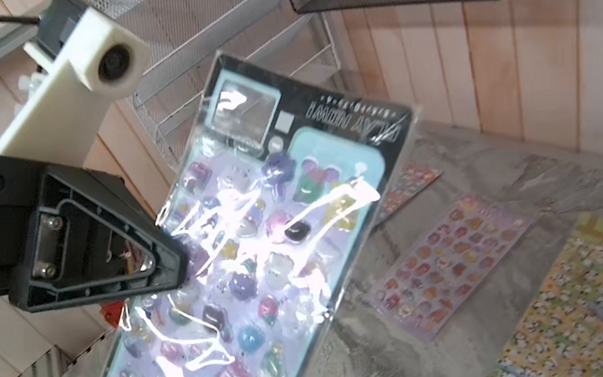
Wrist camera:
**Question:** Identify the one closer to the camera: the surface at (2, 68) or the sheet at (245, 284).
**Answer:** The sheet at (245, 284)

**Question:** Identify the one closer to the camera: the surface at (574, 28) or the surface at (53, 330).
**Answer:** The surface at (574, 28)

**Question:** Identify the one closer to the camera: the surface at (49, 117) or the surface at (23, 366).
**Answer:** The surface at (49, 117)

**Question:** Identify the one closer to the camera: the surface at (507, 47) or the surface at (585, 278).
**Answer:** The surface at (585, 278)

